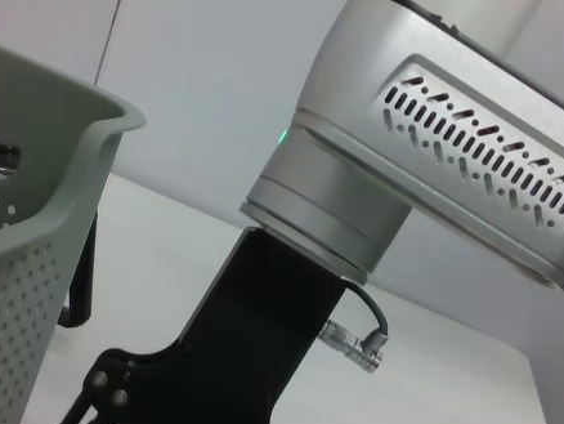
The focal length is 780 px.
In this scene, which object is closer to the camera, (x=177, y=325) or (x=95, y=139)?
(x=95, y=139)

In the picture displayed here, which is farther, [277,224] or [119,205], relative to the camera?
[119,205]

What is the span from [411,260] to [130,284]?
36.0 cm

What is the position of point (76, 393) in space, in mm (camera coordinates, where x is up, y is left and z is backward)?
(-111, 125, -468)

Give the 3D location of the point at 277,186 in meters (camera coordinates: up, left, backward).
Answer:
(0.009, 0.002, -0.284)

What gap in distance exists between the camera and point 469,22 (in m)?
0.277

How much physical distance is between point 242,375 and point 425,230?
61.4cm

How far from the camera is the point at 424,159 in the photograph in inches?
10.31

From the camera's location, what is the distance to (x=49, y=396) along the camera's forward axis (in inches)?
17.93

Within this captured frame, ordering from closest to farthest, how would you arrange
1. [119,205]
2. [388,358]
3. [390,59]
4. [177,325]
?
[390,59], [177,325], [388,358], [119,205]

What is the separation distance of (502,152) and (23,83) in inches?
9.16

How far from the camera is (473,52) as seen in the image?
25.8 cm

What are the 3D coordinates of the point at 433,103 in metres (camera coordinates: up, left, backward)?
(0.035, -0.048, -0.259)

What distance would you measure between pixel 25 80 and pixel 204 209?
54.4cm

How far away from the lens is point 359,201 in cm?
28.0

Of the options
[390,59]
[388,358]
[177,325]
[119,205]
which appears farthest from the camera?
[119,205]

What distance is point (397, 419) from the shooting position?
0.607 metres

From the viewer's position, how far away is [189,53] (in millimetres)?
879

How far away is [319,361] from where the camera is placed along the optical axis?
64.9cm

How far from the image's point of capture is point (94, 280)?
628mm

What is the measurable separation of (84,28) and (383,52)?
701 millimetres

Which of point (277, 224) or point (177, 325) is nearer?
point (277, 224)

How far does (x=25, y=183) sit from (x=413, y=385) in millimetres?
414
